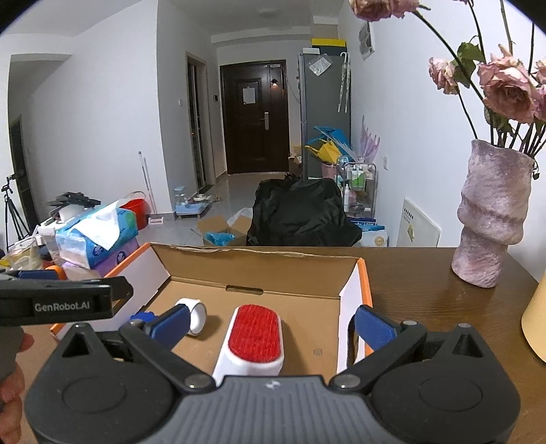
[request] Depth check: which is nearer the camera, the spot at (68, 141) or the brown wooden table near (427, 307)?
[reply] The brown wooden table near (427, 307)
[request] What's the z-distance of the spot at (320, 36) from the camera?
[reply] 100.3 inches
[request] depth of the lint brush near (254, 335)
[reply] 9.0 inches
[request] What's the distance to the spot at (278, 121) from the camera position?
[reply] 160.6 inches
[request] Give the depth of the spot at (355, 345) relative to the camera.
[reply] 9.1 inches
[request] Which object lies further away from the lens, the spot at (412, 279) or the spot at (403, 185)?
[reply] The spot at (403, 185)
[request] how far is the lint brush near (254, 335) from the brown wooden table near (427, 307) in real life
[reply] 10.1 inches
